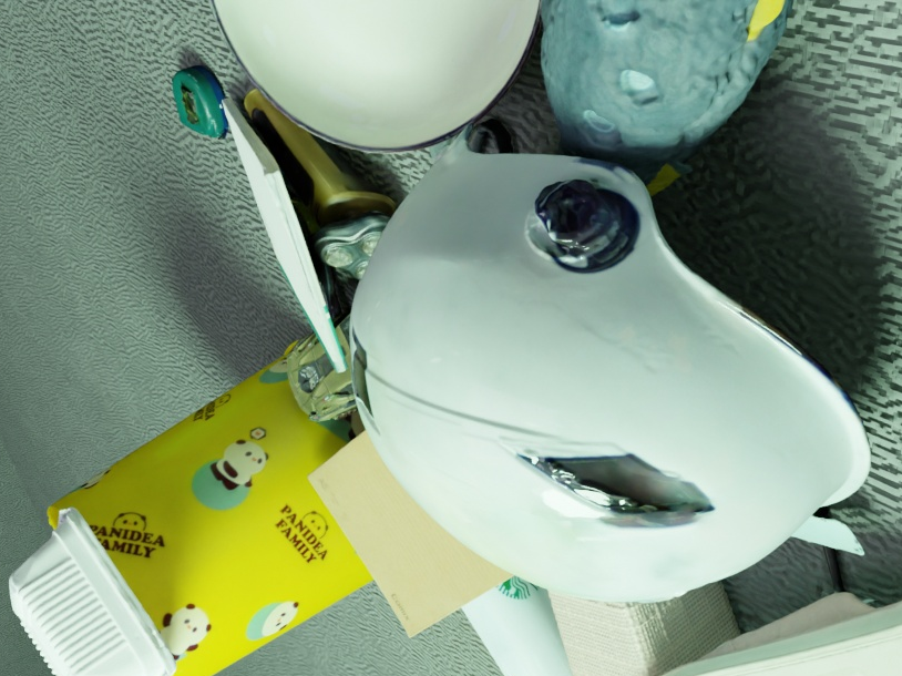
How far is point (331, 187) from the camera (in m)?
0.672
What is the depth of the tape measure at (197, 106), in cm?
81.8
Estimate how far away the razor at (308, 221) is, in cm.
78.8
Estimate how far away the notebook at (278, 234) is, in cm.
74.5
